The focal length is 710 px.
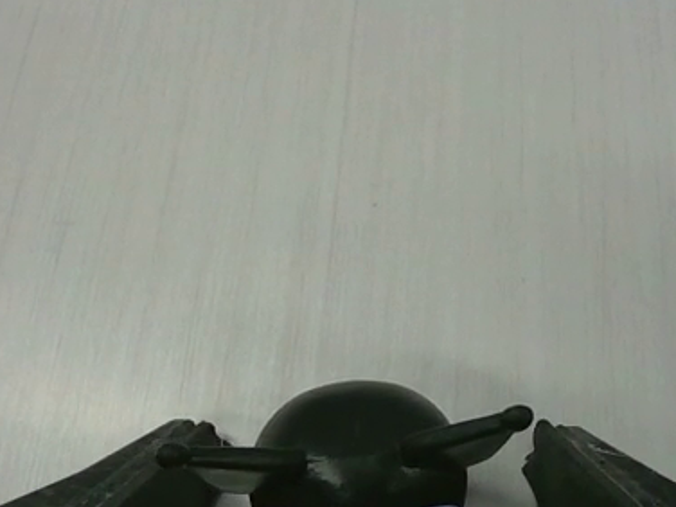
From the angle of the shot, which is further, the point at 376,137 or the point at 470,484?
the point at 376,137

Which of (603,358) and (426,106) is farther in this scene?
(426,106)

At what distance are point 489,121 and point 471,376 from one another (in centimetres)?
6.6

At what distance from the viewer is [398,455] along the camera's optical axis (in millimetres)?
103

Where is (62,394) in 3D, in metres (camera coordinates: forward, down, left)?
(0.157, 0.031, 0.061)

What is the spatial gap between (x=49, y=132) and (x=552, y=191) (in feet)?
0.42

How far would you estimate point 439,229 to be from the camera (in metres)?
0.17

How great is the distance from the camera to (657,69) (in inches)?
7.18

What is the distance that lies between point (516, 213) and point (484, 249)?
0.01m

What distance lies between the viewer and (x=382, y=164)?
17.6cm

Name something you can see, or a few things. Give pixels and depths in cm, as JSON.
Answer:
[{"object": "top board", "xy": [252, 150], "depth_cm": 18.0}]

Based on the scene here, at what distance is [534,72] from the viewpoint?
0.605 feet

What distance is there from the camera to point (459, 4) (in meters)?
0.20

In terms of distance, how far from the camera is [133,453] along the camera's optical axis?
0.362ft

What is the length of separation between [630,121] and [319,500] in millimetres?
128

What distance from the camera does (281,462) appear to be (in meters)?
0.10

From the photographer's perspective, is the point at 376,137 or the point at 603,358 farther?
the point at 376,137

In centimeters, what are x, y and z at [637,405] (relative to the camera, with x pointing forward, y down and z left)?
(14.7, 3.3, -6.5)
